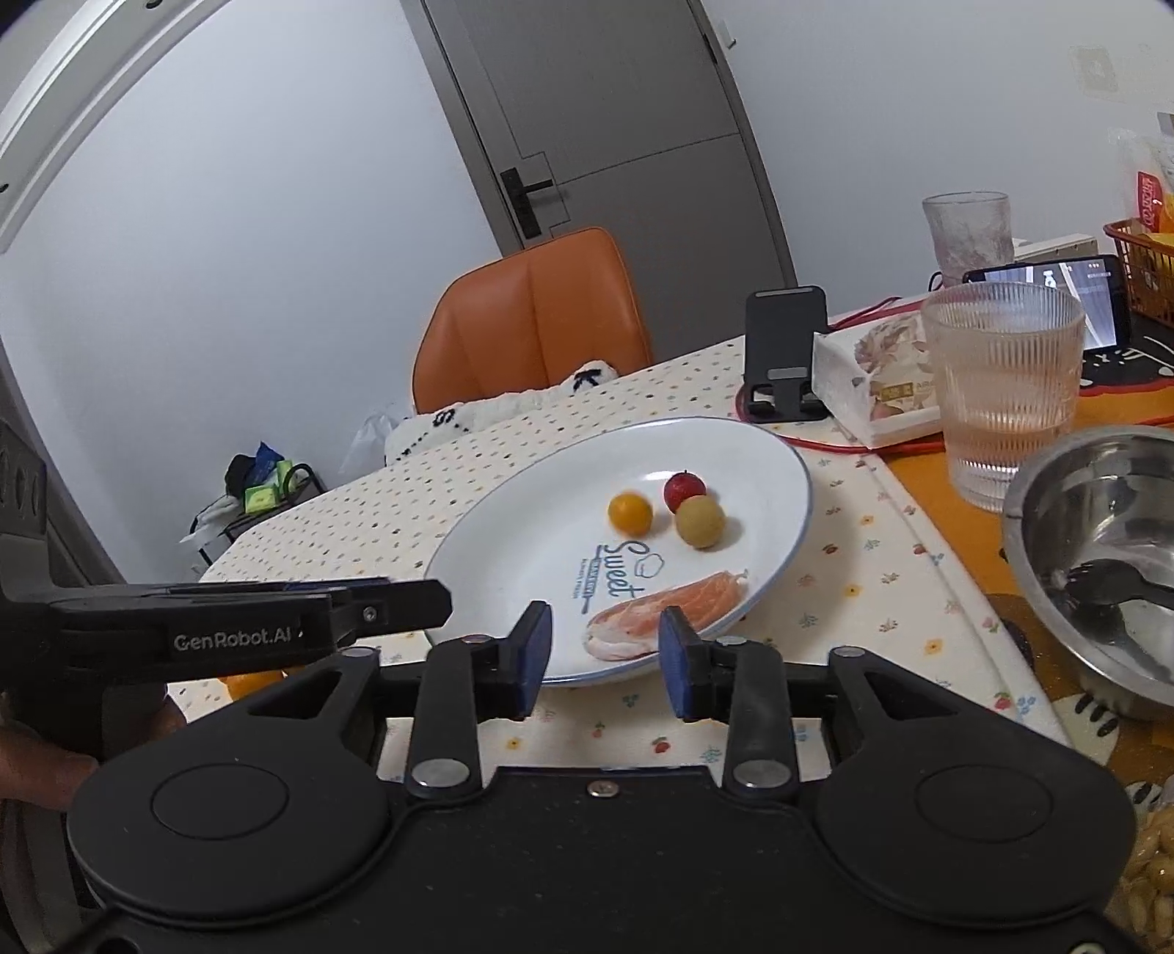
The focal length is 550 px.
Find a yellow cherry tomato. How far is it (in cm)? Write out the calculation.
Location: (629, 511)
Opposite edges: (609, 503), (651, 523)
Span in pixels = √((651 − 609)² + (523 − 503)²) = 47 px
Real span ≈ 2.6 cm
Depth = focal length × real span / span in pixels = 550 × 2.6 / 47 = 30.4 cm
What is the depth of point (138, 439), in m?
1.778
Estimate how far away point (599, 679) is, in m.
0.190
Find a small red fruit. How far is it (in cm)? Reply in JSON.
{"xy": [682, 485], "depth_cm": 30.2}
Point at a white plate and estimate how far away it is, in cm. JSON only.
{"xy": [532, 538], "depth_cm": 33.4}
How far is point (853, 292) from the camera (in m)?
1.259
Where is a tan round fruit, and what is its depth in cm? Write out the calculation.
Location: (698, 518)
Opposite edges: (681, 502), (719, 540)
Span in pixels = √((719 − 681)² + (540 − 502)²) = 54 px
Real span ≈ 2.7 cm
Depth = focal length × real span / span in pixels = 550 × 2.7 / 54 = 27.5 cm
